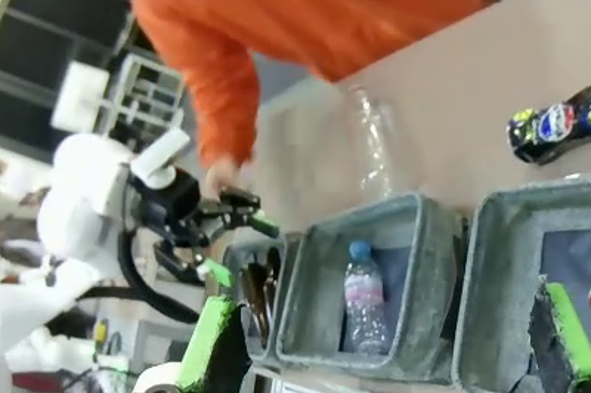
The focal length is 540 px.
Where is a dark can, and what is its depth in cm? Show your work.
Location: (542, 135)
Edges: (558, 103), (574, 145)
Size in pixels = √((574 - 558)² + (145 - 103)²) = 45 px
True size ≈ 4.9 cm
Depth = focal length × true size / size in pixels = 540 × 4.9 / 45 = 58.8 cm
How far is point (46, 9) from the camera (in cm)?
503.3
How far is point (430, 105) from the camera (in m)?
0.83
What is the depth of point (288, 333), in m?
0.79
